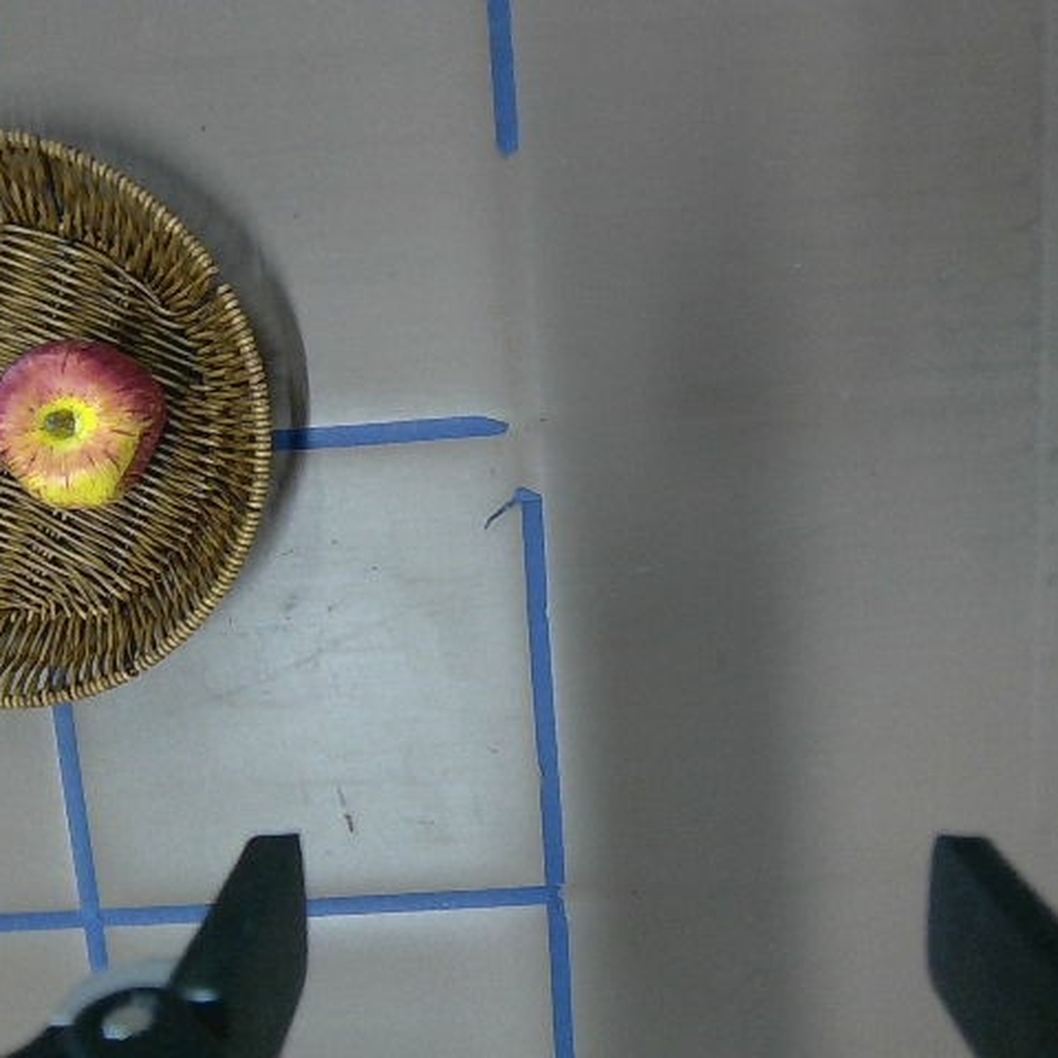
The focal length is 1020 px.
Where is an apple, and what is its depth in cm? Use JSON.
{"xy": [76, 413], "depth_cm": 41.9}
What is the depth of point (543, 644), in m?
0.497
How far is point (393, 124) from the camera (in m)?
0.462
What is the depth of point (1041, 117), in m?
0.457
